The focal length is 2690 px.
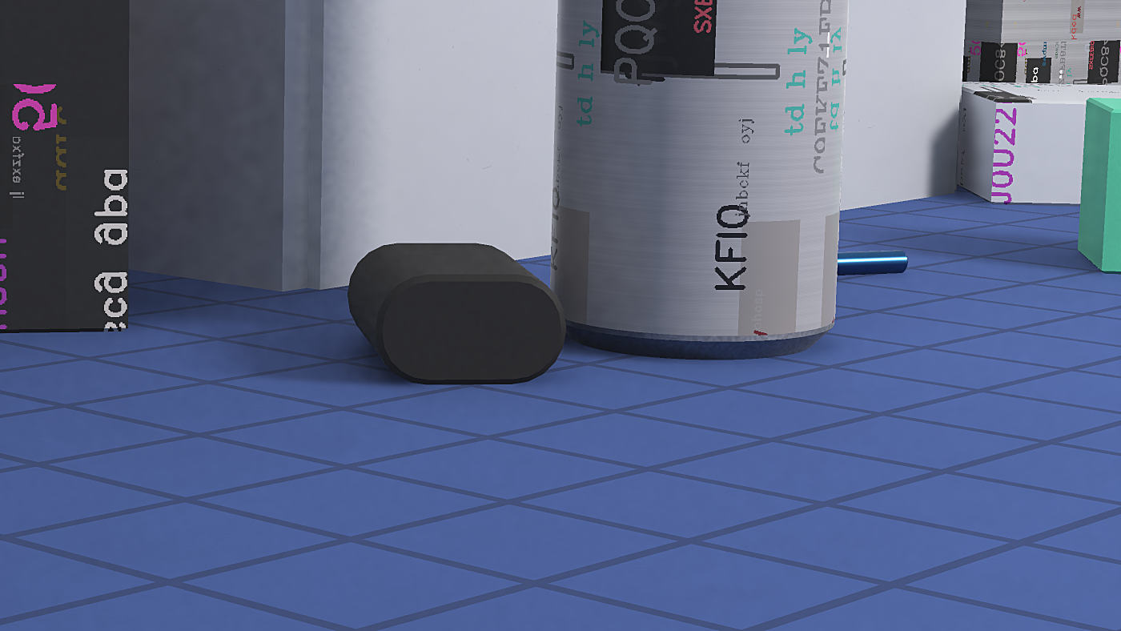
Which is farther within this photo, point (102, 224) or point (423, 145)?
point (423, 145)

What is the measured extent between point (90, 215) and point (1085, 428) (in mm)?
182

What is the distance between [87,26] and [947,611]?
22.9 cm

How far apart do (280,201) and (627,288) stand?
98 millimetres

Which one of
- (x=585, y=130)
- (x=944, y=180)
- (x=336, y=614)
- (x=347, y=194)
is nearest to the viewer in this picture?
(x=336, y=614)

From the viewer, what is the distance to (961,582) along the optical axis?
32.7cm

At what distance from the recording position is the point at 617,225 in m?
0.476

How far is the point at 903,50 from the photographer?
736mm

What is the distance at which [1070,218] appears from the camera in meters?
0.716

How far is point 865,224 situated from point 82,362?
0.921 feet

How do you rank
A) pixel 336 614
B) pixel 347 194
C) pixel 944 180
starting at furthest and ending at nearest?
1. pixel 944 180
2. pixel 347 194
3. pixel 336 614

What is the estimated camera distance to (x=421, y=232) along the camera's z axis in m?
0.575

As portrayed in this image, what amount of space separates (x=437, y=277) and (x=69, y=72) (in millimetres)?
86

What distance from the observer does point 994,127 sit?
0.739m

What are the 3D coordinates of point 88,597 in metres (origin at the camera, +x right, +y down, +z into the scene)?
(-0.054, 0.032, 0.309)

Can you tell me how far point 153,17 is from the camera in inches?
22.03

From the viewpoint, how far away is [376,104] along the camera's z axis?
559 mm

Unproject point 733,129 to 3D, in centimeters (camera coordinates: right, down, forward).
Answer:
(3.0, -3.2, 47.0)

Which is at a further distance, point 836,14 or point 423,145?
point 423,145

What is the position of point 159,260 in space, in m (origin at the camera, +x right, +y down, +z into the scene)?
(-0.084, -0.012, 0.566)

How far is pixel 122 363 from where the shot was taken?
1.508 feet

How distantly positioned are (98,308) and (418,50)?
109 millimetres
